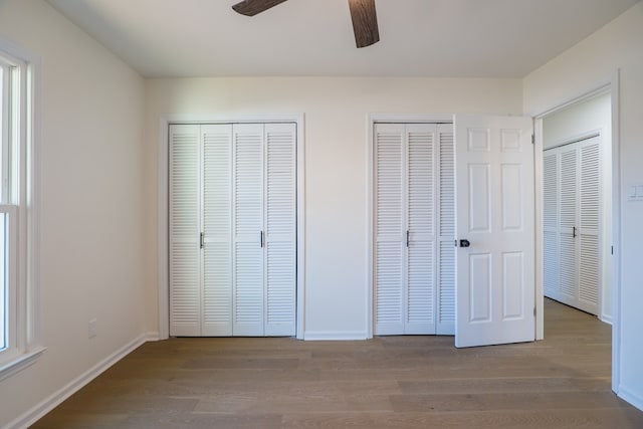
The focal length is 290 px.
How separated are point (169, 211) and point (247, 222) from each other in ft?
2.46

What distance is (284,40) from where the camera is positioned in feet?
6.95

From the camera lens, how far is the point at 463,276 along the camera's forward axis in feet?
8.23

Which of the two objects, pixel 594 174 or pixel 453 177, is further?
pixel 594 174

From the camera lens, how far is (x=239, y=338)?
8.93 ft

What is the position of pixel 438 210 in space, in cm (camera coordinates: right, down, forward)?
(112, -4, 275)

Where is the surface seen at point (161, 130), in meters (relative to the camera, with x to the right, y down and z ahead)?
(-1.50, -0.79, 2.68)

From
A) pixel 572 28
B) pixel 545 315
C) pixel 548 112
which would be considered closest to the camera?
pixel 572 28

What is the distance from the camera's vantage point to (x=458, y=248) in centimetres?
250

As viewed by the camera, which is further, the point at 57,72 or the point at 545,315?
the point at 545,315

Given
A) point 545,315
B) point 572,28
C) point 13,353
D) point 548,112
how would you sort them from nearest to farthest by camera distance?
point 13,353 → point 572,28 → point 548,112 → point 545,315

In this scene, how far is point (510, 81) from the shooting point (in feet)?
8.94

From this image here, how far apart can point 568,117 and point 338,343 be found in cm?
386

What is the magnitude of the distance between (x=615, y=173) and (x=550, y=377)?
1479 millimetres

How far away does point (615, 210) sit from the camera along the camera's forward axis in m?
1.88

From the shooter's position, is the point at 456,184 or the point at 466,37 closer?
the point at 466,37

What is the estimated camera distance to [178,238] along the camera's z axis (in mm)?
2723

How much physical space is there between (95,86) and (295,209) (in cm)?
178

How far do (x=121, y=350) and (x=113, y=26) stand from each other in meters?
2.45

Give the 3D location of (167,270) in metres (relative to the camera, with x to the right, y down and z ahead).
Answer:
(-1.46, 0.53, 2.71)

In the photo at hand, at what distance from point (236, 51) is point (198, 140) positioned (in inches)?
34.9

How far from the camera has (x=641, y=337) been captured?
1.73 meters

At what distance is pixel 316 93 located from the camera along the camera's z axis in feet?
8.80
